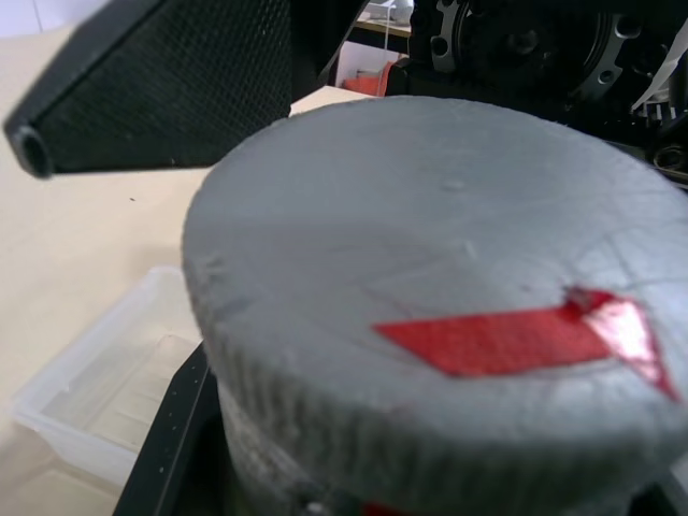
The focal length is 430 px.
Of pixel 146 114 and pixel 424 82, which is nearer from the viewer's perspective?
pixel 146 114

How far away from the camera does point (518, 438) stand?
1.66 inches

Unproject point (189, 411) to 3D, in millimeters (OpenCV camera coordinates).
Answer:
(-24, 23, 64)

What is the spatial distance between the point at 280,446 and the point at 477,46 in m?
0.112

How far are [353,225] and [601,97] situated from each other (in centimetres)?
9.6

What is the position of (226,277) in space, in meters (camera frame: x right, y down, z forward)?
(-0.014, 0.002, 0.052)

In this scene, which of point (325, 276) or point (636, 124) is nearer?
point (325, 276)

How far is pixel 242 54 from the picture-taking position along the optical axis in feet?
0.229

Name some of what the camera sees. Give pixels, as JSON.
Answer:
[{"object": "clear box", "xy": [102, 391]}]

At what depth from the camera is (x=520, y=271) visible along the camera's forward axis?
5.3cm

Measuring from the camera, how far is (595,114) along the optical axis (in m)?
0.112

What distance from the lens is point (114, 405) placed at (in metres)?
0.200

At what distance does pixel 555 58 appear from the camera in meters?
0.110

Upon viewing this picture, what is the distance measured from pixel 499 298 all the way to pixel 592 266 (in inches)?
0.58

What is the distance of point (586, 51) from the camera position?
10.7 cm

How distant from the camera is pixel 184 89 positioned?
0.213 feet

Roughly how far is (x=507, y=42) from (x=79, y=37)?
0.330 feet
